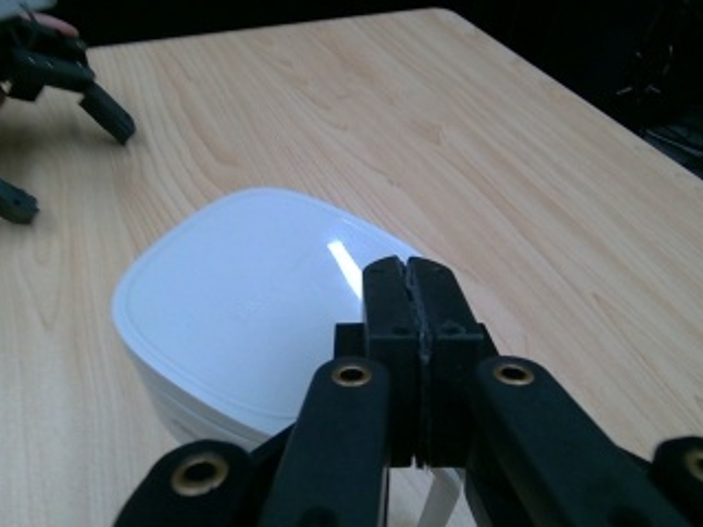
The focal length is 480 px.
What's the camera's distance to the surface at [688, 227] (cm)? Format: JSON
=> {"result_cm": 34.5}
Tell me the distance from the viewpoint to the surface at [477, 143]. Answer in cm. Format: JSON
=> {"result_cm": 39.9}
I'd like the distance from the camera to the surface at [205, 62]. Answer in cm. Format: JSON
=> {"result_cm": 45.5}
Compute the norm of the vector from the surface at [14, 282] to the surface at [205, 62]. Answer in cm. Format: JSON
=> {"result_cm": 27.8}
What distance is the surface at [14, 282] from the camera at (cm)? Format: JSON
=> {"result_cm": 27.1}
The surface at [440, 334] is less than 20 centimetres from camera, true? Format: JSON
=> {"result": true}
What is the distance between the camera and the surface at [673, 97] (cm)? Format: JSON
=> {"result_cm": 169.1}
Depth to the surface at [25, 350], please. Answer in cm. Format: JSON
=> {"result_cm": 24.3}
